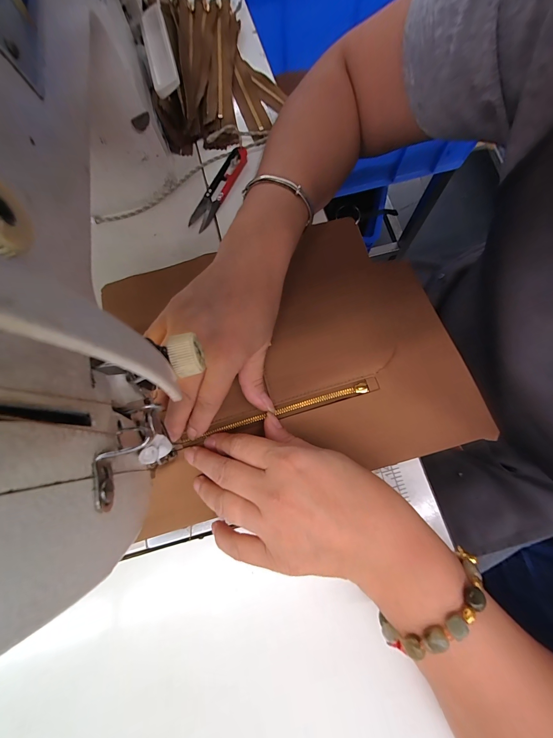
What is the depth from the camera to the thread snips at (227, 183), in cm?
30.6
